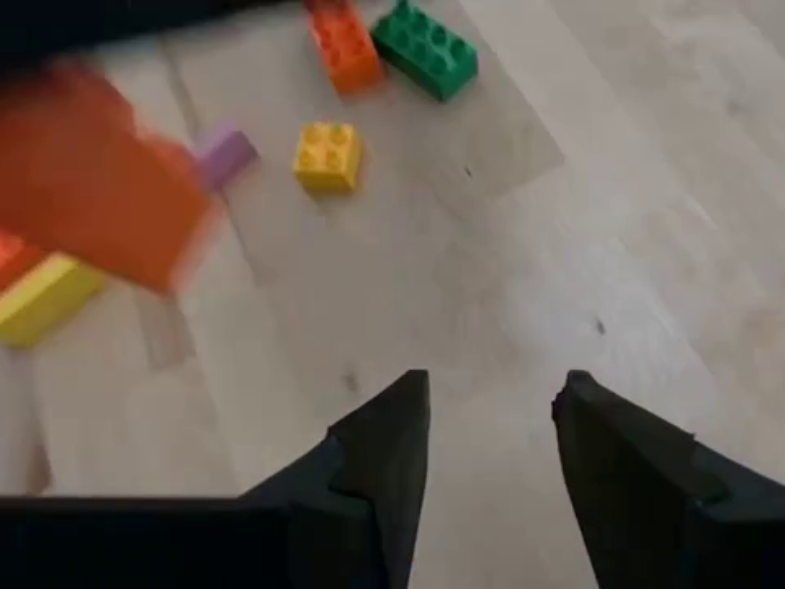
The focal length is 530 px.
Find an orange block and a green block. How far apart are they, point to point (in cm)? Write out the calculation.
Orange block: pixel (349, 56), depth: about 32.2 cm
Green block: pixel (421, 48), depth: about 31.8 cm
Offset in the image plane: about 4.4 cm
Depth offset = 32.2 - 31.8 = 0.4 cm
Distance = sqrt(offset in the image plane^2 + depth offset^2) = sqrt(4.4^2 + 0.4^2) = 4.4 cm
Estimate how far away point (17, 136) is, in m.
0.06
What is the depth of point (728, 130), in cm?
29.6
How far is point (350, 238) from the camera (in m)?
0.30
